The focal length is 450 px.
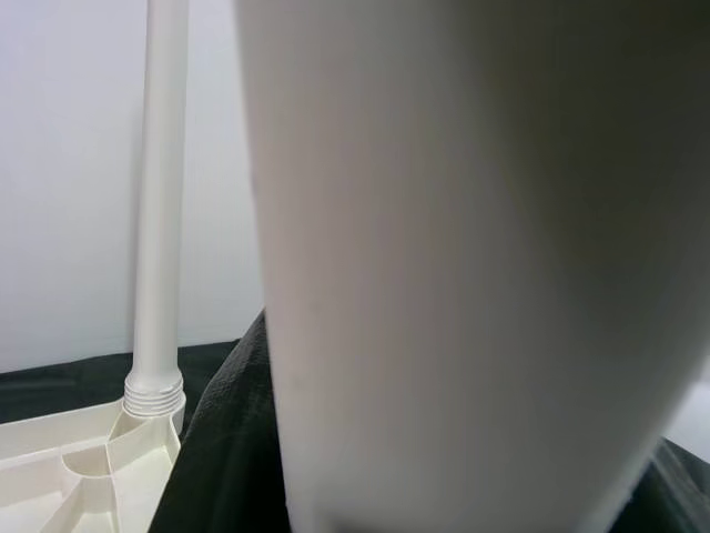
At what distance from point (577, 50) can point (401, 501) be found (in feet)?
0.20

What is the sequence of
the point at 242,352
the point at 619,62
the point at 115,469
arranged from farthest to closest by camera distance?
1. the point at 115,469
2. the point at 242,352
3. the point at 619,62

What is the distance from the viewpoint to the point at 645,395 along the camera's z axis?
0.06 meters

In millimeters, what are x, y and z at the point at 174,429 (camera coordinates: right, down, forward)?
(-177, 157, 431)

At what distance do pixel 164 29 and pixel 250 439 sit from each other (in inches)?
17.37

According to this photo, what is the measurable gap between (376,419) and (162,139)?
46.0cm

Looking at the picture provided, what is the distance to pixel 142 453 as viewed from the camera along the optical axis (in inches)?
15.87

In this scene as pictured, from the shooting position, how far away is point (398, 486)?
0.06 m

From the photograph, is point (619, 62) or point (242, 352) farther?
point (242, 352)

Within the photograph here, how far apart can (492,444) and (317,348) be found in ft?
0.09

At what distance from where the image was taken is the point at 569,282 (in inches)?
2.03

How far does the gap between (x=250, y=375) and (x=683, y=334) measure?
6.1 centimetres

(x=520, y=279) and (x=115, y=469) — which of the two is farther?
(x=115, y=469)

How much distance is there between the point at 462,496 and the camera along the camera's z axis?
6.3 centimetres

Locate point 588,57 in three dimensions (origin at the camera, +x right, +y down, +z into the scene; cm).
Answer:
(2.3, -2.1, 4.5)

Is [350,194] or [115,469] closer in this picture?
[350,194]

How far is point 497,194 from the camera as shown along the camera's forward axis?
0.05 m

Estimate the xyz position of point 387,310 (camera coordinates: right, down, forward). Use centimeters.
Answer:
(0.3, 0.5, 5.5)

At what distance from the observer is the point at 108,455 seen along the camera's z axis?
0.38 m

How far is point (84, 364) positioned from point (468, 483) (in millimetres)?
552

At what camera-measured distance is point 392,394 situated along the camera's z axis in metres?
0.06

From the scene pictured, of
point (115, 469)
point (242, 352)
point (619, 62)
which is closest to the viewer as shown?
point (619, 62)

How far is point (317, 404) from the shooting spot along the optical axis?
6.2 centimetres
